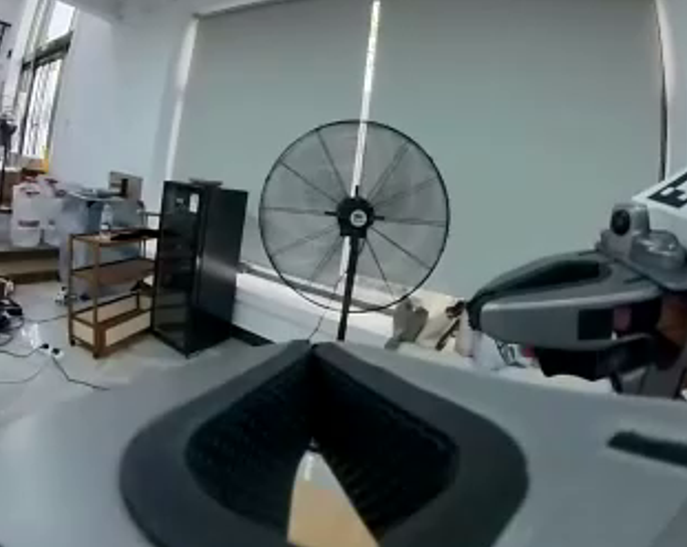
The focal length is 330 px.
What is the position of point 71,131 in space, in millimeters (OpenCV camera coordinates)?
(-3291, -1527, 2986)

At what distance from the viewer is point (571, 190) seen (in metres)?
1.625

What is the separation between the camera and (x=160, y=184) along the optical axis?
8.658ft

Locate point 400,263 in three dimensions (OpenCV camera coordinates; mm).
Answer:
(240, -37, 1410)

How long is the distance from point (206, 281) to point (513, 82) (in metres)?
2.193

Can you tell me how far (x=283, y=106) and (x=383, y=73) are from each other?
77.0 cm

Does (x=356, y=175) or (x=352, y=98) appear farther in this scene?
(x=352, y=98)

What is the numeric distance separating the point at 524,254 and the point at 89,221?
2965mm

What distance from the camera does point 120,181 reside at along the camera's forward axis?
2.564 m

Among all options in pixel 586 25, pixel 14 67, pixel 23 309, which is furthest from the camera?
pixel 14 67

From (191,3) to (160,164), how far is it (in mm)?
1537

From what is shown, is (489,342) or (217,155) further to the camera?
(217,155)

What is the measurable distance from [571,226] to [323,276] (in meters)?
1.363

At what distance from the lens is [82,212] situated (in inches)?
83.78

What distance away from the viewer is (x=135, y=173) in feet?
8.517

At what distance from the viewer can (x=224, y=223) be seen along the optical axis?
199.0 cm

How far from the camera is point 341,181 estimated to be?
1.364 metres

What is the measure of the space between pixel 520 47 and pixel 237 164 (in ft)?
7.004

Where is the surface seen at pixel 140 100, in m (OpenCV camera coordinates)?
(-1.911, -1.531, 2.460)

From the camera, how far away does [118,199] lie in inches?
93.66

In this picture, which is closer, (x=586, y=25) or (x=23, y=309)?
(x=586, y=25)

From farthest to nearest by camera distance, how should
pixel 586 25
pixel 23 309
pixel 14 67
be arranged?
pixel 14 67, pixel 23 309, pixel 586 25

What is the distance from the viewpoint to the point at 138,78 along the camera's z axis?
7.991ft
